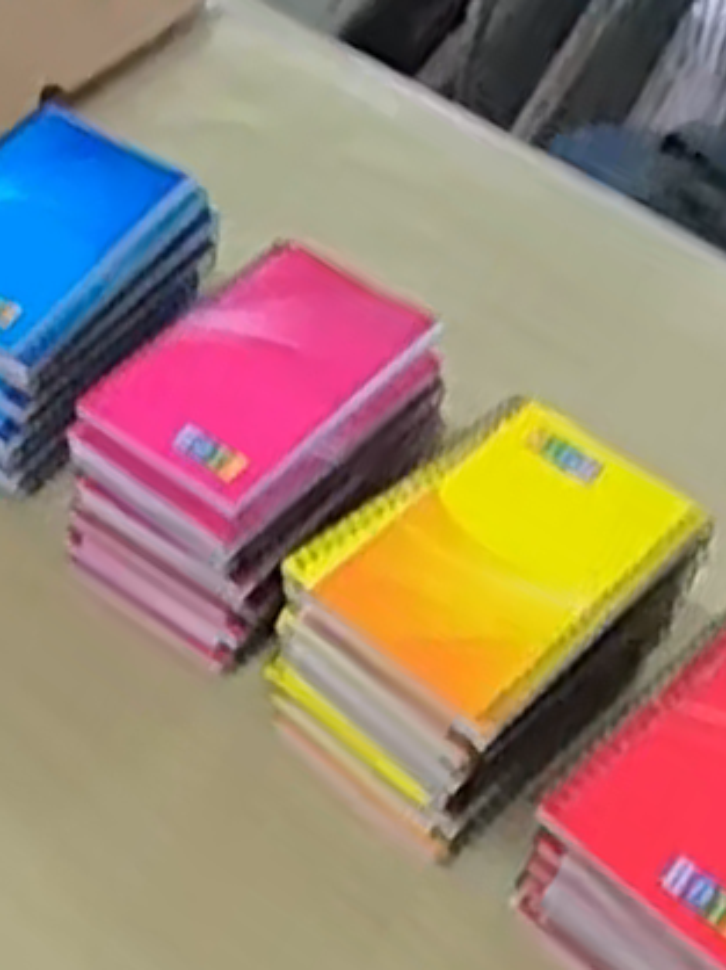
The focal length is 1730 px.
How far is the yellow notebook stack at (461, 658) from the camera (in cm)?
66.3
